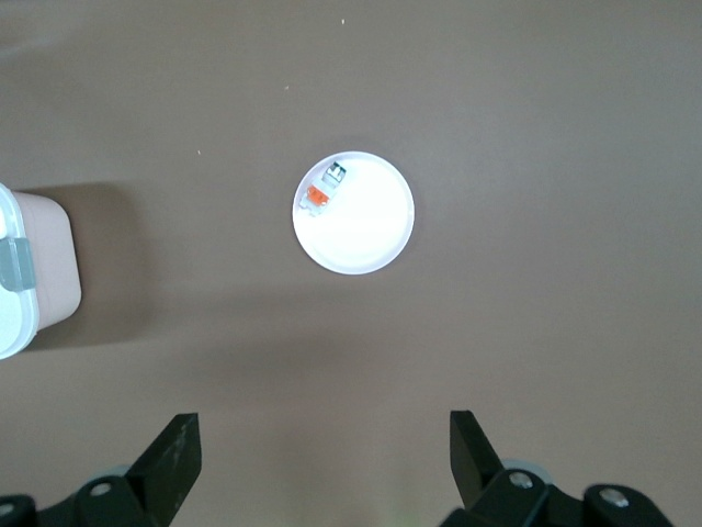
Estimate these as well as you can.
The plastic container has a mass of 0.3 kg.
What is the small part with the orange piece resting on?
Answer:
It is resting on a round white dish.
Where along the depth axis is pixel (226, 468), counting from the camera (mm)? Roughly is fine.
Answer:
around 709 mm
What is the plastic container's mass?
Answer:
The plastic container's mass is 0.3 kg.
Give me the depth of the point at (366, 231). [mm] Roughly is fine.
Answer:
around 660 mm
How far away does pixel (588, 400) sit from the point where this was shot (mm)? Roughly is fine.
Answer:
around 684 mm
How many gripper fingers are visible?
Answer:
Two gripper fingers.
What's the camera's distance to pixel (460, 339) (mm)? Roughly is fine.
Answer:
around 678 mm
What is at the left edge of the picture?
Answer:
It is a pale plastic container with a lid and a grey-blue clip.
